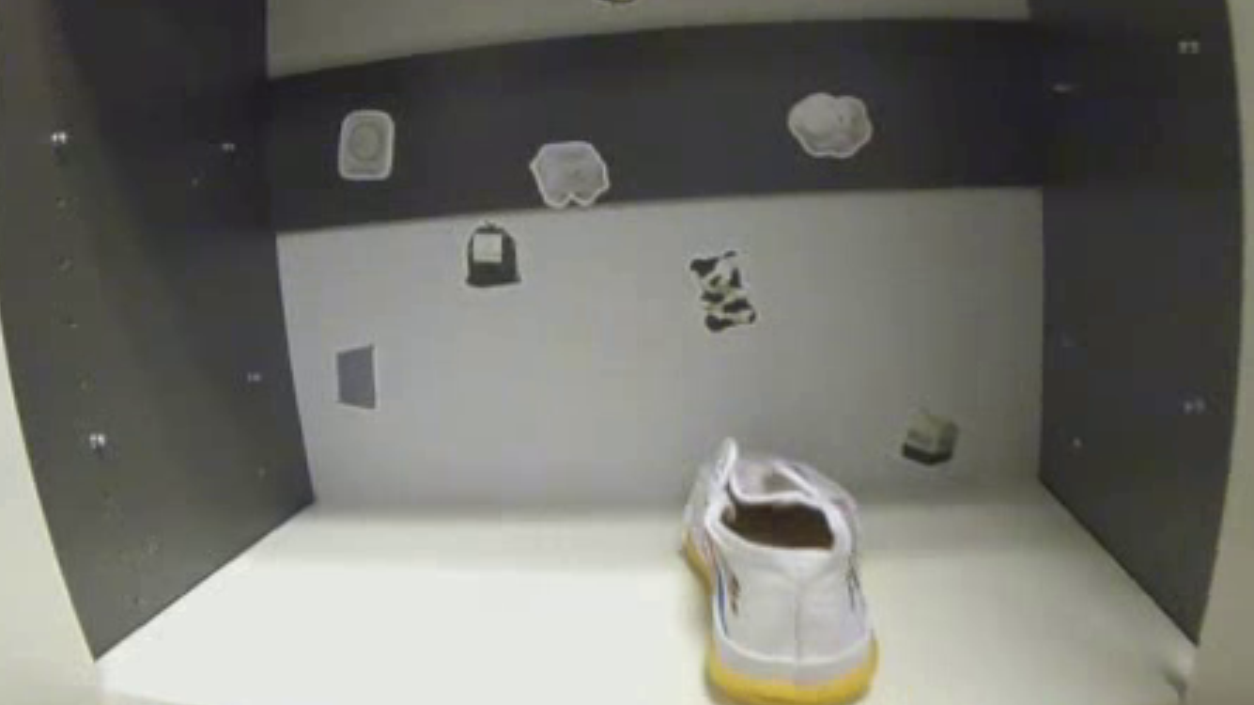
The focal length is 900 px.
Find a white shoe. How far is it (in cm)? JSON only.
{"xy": [812, 661], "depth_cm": 30.5}
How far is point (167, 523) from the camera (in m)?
0.42
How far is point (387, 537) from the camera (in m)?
0.52
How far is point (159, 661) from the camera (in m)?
0.35
